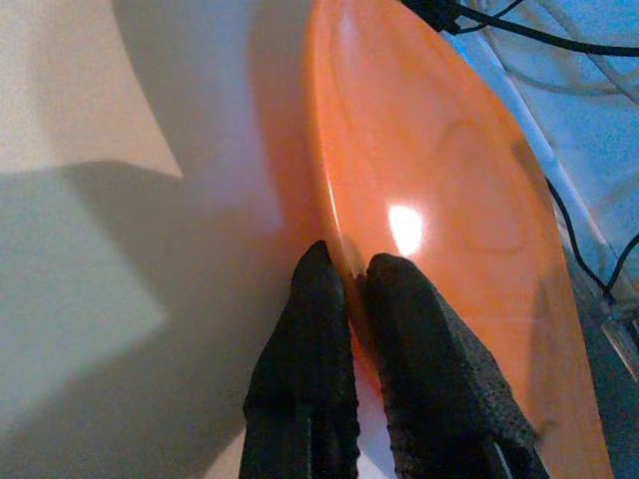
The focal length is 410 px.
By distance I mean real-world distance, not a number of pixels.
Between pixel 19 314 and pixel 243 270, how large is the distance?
0.142 feet

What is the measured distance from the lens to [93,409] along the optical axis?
2.69 inches

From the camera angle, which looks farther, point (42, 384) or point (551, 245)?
point (551, 245)

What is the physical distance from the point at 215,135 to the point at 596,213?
1.624ft

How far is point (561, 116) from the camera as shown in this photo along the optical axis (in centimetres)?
43.0

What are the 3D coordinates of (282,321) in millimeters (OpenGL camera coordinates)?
(-8, -14, -72)

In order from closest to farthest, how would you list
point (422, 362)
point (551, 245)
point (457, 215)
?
point (422, 362) < point (457, 215) < point (551, 245)

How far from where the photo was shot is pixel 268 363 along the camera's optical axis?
0.07 metres

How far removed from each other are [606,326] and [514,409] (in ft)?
1.63

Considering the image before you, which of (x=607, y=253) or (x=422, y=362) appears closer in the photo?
(x=422, y=362)

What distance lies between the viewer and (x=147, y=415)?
0.238 ft

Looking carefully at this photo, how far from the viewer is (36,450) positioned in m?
0.06

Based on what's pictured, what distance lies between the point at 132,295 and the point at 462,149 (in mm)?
167

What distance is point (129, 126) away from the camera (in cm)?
9.2

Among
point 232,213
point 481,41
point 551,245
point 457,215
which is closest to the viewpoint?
point 232,213

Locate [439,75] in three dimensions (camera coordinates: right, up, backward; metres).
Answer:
(0.053, 0.077, -0.185)

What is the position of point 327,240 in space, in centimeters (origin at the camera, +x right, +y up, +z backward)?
(0.1, 0.0, -9.0)

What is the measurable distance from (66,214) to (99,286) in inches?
0.61

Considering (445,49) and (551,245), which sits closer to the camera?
(445,49)

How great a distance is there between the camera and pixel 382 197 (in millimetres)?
141

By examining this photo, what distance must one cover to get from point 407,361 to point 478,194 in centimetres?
15.3

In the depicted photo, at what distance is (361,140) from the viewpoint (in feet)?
0.44

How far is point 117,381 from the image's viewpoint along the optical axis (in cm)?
7.2
